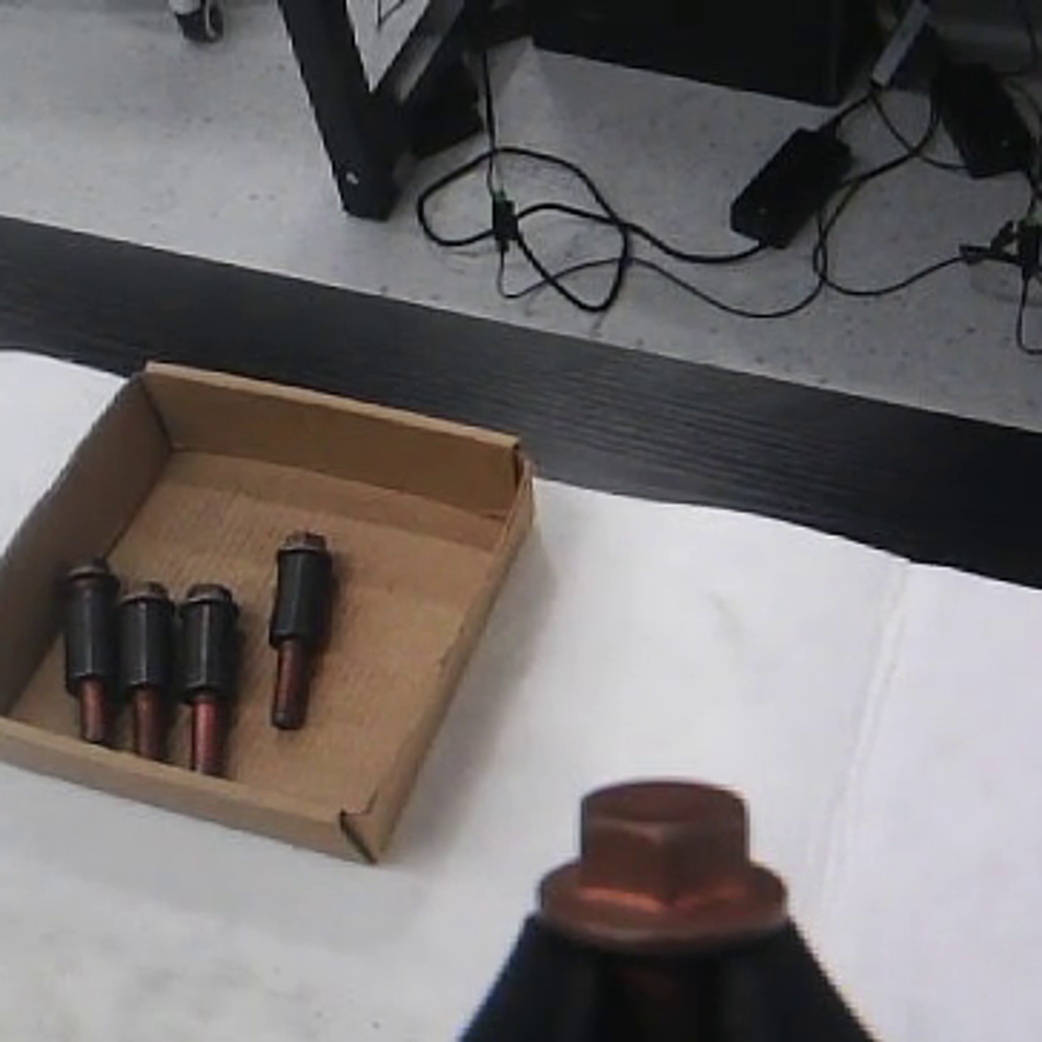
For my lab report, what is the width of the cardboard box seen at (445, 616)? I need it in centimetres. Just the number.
16.8
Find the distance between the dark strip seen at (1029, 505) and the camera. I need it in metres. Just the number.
0.528
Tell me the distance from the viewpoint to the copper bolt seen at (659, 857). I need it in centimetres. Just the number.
10.8
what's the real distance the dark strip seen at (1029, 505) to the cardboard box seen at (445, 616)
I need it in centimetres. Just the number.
22.1
